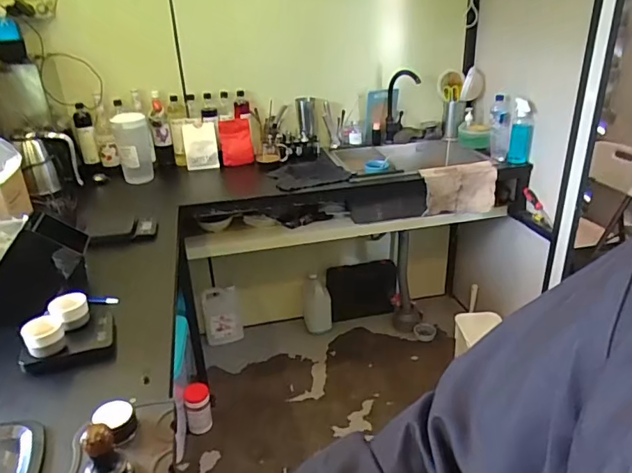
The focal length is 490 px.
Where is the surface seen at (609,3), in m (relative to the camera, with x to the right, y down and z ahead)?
(0.924, -0.735, 1.553)

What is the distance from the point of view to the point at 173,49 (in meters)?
1.934

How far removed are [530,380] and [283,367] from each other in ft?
7.253

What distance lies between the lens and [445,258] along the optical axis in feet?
7.601

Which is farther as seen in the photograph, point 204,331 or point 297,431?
point 204,331

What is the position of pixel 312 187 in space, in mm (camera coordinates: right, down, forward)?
(-12, -182, 1833)

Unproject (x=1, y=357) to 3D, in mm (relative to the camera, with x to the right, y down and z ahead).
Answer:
(-622, 239, 976)

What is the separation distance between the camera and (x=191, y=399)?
75.65 inches

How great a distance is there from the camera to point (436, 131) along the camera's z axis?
2419 mm

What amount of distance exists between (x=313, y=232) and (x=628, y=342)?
1.809 m

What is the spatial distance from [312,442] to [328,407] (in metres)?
0.176

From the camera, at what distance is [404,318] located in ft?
8.830

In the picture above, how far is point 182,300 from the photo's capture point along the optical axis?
1.944m

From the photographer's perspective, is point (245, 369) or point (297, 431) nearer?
point (297, 431)

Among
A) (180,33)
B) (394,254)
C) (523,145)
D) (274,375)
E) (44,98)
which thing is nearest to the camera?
(44,98)

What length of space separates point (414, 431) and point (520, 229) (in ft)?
6.147

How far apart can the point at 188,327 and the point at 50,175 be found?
79.3 centimetres

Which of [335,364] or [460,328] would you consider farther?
[335,364]

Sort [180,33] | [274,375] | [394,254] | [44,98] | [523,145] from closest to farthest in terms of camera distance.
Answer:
1. [44,98]
2. [180,33]
3. [523,145]
4. [274,375]
5. [394,254]

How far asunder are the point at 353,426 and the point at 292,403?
324 millimetres

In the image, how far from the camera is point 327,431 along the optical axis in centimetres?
212.9

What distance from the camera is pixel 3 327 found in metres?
1.060

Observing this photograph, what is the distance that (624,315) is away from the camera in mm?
239
